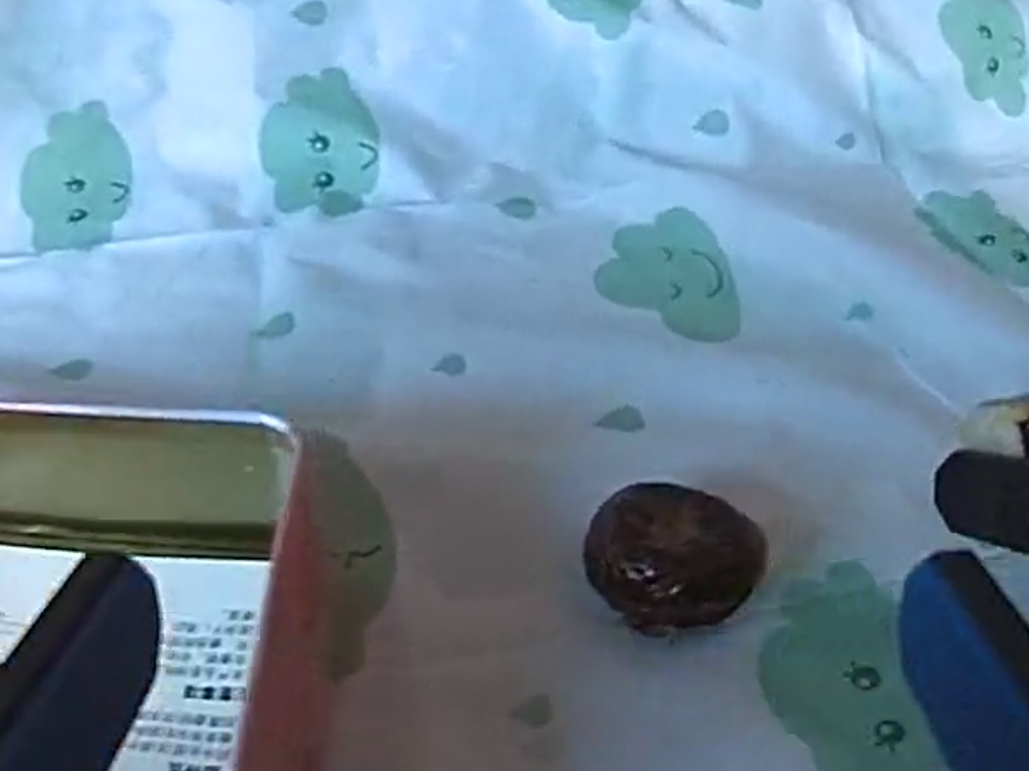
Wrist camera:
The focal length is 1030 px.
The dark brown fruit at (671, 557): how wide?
37 millimetres.

